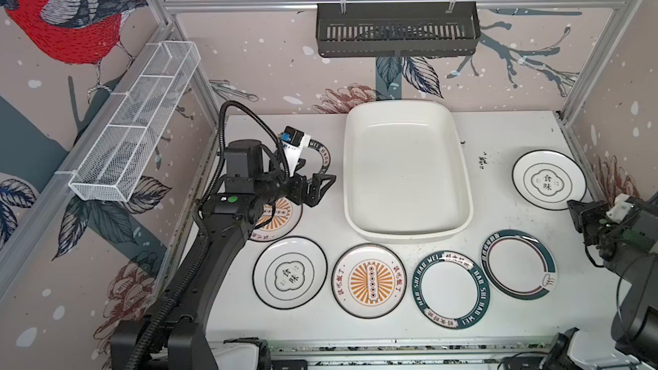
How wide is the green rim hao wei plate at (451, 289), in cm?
18.1
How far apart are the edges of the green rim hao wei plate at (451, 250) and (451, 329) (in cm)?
17.8
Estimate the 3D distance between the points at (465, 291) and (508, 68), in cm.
68.2
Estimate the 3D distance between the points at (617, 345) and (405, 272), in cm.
46.7
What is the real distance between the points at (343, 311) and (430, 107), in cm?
64.3
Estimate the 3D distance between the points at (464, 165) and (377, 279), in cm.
37.4
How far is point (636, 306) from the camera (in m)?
0.459
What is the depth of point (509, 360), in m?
0.765
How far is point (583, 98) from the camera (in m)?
1.182
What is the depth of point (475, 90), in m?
1.206
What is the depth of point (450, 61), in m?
1.128
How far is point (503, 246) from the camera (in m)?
0.931
